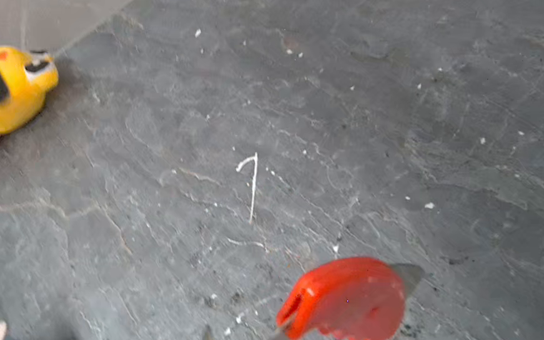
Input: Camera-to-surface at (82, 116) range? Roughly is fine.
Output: approximately 0.49 m
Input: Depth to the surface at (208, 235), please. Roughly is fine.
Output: approximately 0.38 m
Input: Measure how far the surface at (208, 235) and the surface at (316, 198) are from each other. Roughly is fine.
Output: approximately 0.10 m
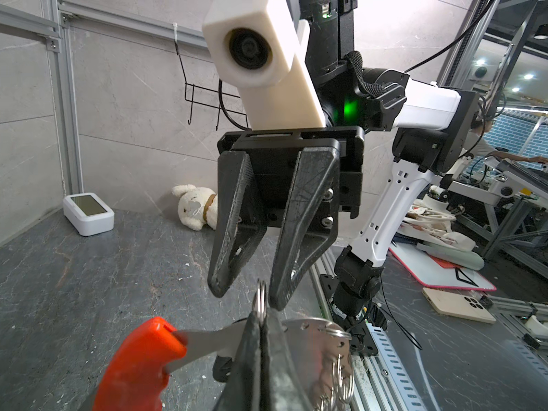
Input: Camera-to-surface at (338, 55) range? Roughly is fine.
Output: approximately 0.20 m
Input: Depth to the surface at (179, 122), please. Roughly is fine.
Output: approximately 0.65 m
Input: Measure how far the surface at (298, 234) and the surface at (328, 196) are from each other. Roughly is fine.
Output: approximately 0.04 m
